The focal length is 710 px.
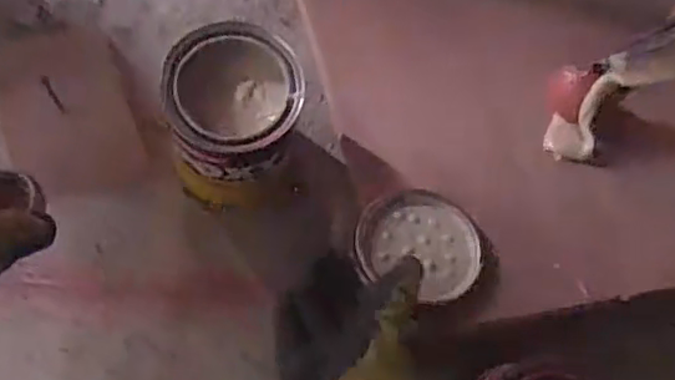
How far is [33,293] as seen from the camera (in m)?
0.563

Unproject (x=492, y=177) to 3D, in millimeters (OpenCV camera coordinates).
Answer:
(132, -11, 636)

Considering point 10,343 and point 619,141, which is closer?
point 10,343

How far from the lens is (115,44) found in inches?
25.30

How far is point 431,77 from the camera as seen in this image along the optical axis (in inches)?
26.90

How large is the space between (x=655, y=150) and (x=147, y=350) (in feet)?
1.429

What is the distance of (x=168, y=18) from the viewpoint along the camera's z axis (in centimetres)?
66.2

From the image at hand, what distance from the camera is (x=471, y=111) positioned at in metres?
0.673

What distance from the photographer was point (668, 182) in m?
0.606

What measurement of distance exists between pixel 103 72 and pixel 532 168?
391 millimetres

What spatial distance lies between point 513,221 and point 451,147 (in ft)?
0.269

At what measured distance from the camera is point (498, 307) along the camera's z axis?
644 millimetres

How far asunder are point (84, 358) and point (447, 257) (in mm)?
296

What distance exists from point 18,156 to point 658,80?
1.731 ft

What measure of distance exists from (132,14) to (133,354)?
0.316 meters

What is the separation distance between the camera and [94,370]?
549mm

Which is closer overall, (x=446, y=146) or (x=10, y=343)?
(x=10, y=343)

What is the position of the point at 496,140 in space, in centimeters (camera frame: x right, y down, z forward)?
(14.0, -4.5, 65.9)

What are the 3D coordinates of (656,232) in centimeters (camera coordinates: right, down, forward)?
(25.5, 3.4, 61.3)

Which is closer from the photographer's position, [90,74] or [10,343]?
[10,343]

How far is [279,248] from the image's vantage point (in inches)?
24.08
